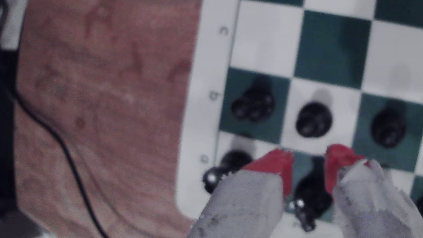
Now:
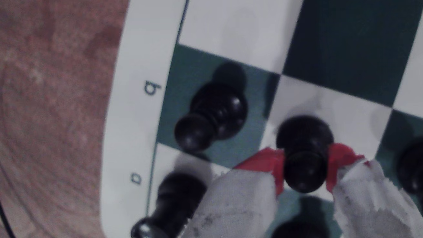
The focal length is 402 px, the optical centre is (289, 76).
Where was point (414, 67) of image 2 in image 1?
[371, 64]
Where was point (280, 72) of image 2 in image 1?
[291, 77]
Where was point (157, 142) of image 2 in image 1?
[219, 130]
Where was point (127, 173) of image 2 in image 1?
[198, 155]
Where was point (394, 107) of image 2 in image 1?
[362, 91]
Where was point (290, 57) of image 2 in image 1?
[297, 67]
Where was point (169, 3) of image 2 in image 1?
[222, 42]
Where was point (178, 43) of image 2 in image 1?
[230, 66]
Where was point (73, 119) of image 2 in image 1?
[159, 124]
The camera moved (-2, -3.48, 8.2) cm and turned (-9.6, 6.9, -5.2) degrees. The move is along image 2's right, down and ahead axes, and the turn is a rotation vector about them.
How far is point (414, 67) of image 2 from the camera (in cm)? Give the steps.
Same point in image 1: (371, 64)
Lens distortion: too large to triangulate
Estimated depth ~ 12.1 cm
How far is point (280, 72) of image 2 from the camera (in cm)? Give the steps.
Same point in image 1: (291, 77)
Lens distortion: small
Corrected for the turn = (291, 77) rotated by (9.6, -6.9, 5.2) degrees = (245, 7)
Shift in y = 7 - 72 = -65 px
Pixels from centre = 7 - 76 = -69 px
Depth = (focal length * move down - pixels from centre * move ahead) / shift = (402 * (-3.48) - (-69) * 8.2) / (-65) = (-1398.96 - (-565.8)) / (-65) = -833.16 / (-65) = 12.8 cm
